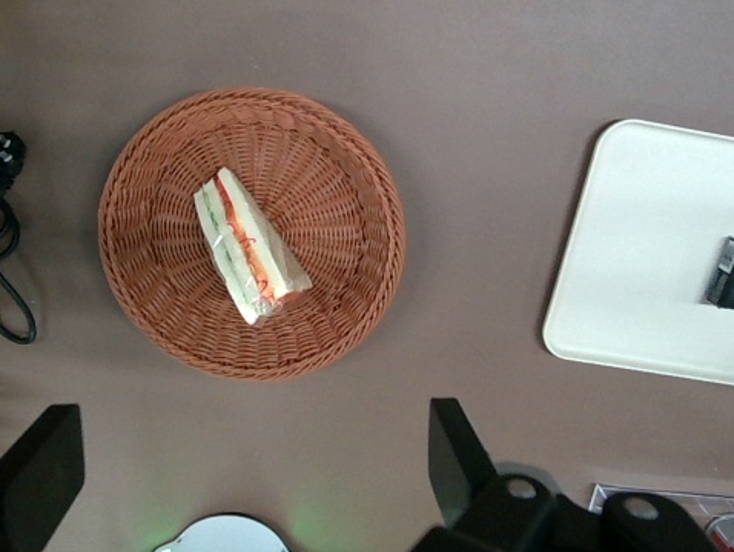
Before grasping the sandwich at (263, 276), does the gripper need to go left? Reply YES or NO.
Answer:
YES
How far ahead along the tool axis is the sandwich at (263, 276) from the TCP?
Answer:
34.8 cm
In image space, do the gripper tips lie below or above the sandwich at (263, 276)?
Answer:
below
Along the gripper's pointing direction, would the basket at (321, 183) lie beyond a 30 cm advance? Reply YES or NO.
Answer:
YES
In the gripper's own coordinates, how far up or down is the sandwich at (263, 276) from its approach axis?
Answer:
down 6.2 cm
